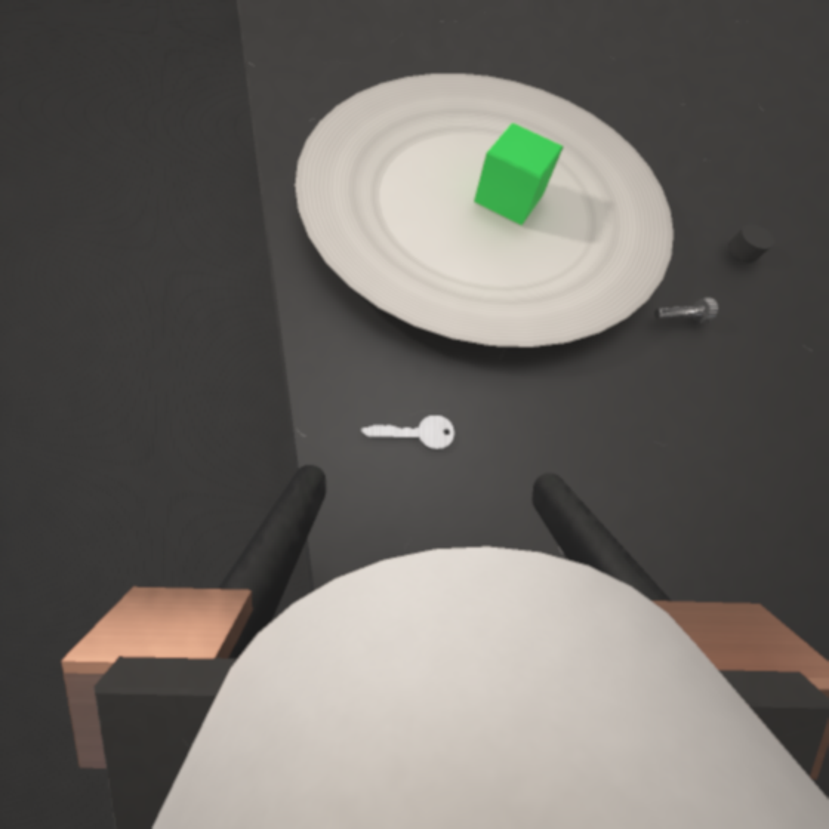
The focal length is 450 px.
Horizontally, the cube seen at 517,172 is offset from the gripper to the right.
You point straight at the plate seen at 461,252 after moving 0.027 meters to the right and 0.093 meters up.
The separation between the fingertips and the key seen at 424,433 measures 0.081 meters.
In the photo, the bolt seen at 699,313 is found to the right of the gripper.
